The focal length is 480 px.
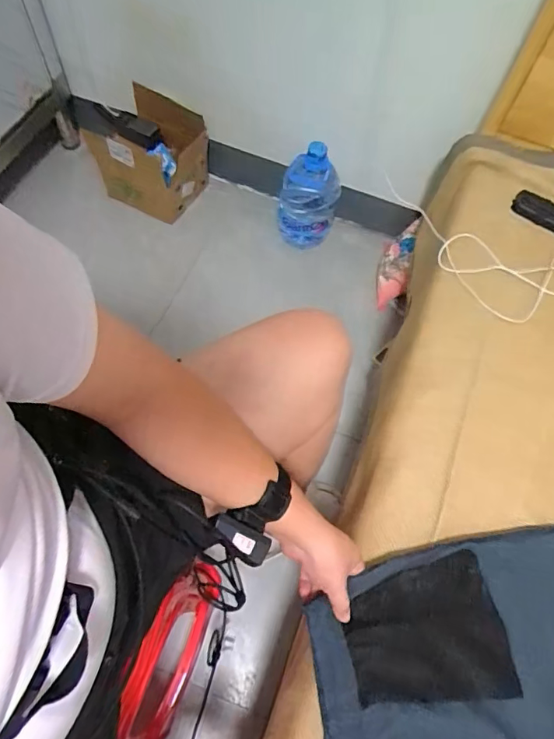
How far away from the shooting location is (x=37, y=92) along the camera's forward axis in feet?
3.87

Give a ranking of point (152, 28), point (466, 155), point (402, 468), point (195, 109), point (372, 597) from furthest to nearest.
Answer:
point (195, 109) > point (152, 28) > point (466, 155) > point (402, 468) > point (372, 597)

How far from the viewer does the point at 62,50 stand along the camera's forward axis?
127.0cm

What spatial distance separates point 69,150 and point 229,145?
0.48 m

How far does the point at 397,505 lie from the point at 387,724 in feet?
0.83

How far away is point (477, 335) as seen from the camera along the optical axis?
78.8cm

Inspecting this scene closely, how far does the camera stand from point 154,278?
1.40 metres

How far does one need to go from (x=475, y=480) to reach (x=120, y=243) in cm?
113.8

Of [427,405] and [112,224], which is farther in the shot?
[112,224]

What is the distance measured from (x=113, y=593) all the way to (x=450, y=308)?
66.0cm

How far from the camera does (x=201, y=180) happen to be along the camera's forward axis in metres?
1.38

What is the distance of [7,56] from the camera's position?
1.11m

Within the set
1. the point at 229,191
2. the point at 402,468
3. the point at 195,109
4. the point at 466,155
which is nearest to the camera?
the point at 402,468

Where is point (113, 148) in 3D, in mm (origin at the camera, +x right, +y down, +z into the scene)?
(-403, -545, 1190)

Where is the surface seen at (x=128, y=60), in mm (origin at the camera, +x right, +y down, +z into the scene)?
(-376, -784, 1221)

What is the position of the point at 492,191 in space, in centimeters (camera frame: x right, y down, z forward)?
(41.3, -34.1, 92.3)

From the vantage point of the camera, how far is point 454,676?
1.906ft

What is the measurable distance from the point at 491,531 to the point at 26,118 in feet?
4.52

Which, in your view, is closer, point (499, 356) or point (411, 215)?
point (499, 356)

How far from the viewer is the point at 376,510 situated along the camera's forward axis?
0.67 m

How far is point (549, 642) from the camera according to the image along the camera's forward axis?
0.61 meters

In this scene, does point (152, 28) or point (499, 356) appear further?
point (152, 28)

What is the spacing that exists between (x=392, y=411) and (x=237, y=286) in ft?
2.40
